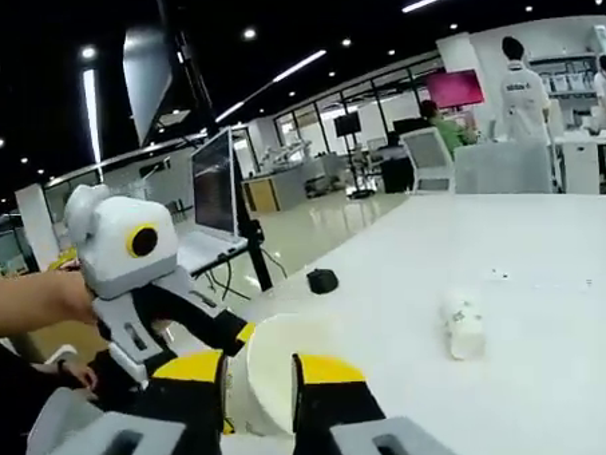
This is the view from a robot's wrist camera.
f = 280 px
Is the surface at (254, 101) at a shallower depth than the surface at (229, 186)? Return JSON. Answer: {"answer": false}
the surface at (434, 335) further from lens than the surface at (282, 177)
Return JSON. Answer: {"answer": false}
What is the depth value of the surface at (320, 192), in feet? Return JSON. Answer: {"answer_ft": 17.6}
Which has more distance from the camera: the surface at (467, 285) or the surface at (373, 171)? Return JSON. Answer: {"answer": "surface at (373, 171)"}
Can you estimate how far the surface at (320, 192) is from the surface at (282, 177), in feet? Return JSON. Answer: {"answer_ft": 2.6}
